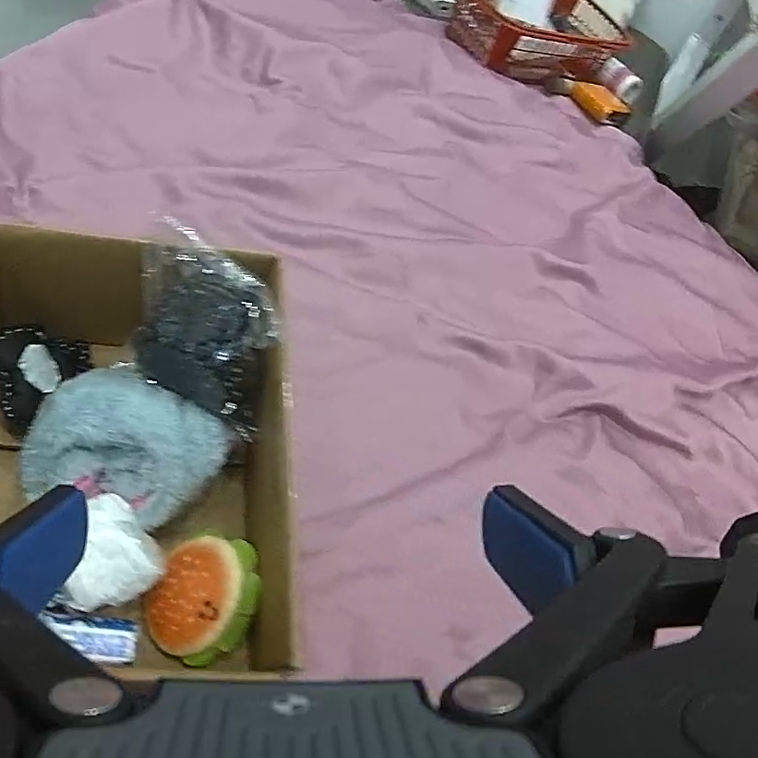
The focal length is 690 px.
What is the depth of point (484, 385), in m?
0.426
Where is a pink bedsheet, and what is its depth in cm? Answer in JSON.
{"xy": [507, 304], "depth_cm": 46.9}
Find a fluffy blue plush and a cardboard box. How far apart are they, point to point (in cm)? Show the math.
Fluffy blue plush: pixel (107, 433), depth ≈ 29.1 cm
Cardboard box: pixel (71, 283), depth ≈ 33.9 cm
Difference in the image plane ≈ 7.6 cm
Depth difference = 33.9 − 29.1 = 4.8 cm
Total distance = √(difference in the image plane² + depth difference²) = √(7.6² + 4.8²) = 9.0 cm
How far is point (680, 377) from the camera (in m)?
0.444
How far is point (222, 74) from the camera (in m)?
0.529
